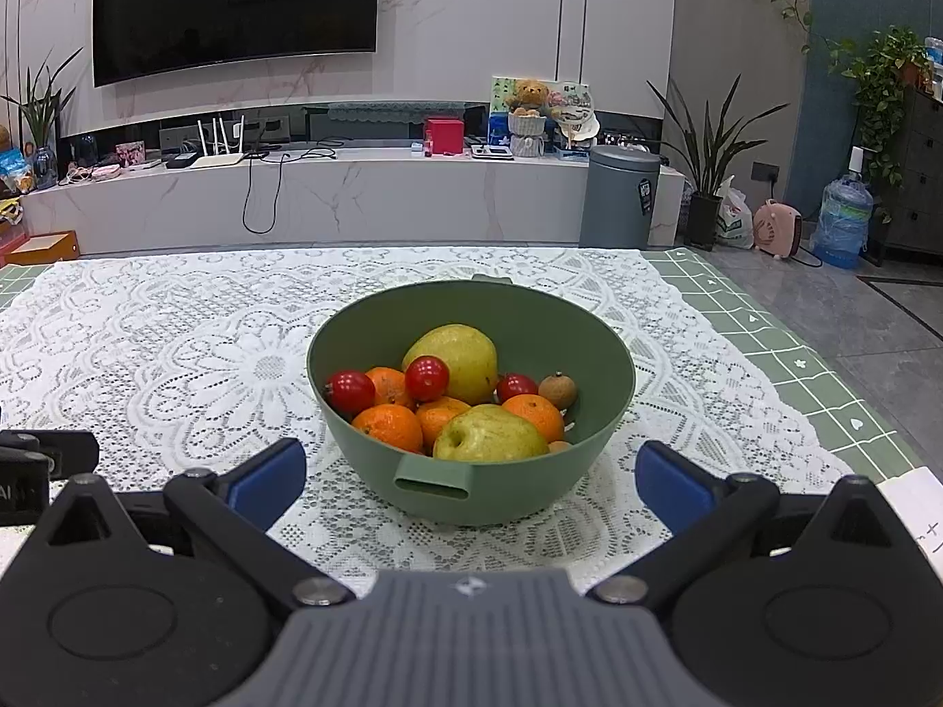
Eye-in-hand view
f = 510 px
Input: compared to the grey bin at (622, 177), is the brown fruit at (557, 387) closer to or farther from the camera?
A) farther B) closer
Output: B)
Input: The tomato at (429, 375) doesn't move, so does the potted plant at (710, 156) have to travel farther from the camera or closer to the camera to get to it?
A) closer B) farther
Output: A)
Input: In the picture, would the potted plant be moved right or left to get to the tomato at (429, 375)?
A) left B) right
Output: A)
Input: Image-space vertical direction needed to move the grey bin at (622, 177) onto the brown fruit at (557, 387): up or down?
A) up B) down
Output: B)
